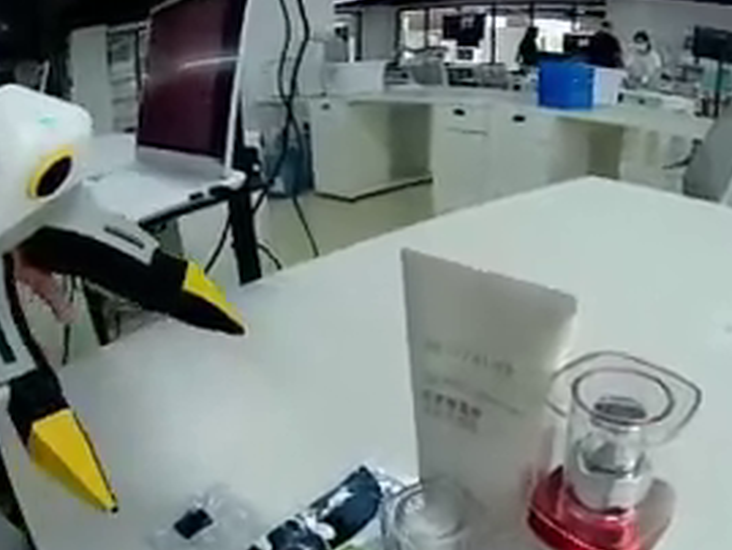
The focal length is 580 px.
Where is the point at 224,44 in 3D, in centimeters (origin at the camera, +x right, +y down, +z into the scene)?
(-16.7, -26.4, 60.6)

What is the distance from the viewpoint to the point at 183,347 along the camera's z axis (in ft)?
1.802

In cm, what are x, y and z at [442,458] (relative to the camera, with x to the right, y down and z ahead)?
(2.4, 6.0, 18.0)

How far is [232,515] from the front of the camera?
325mm

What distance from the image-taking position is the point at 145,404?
459 mm

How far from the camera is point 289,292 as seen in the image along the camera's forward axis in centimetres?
64.6

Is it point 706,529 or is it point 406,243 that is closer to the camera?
point 706,529

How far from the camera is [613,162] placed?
2894 mm

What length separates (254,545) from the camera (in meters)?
0.298

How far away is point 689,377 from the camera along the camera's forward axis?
0.418 meters

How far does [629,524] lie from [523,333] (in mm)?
61

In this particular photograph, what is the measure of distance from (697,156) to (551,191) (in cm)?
128.7

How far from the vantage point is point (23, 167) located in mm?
207

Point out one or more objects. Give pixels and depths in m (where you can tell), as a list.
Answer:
- laptop (205, 80): 0.645 m
- tall white tube (488, 387): 0.162 m
- red band (597, 532)

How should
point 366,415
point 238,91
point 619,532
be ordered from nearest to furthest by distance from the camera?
point 619,532 < point 366,415 < point 238,91

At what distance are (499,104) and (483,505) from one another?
281.9 cm

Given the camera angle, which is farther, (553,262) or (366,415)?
(553,262)

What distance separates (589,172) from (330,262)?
245.5 centimetres
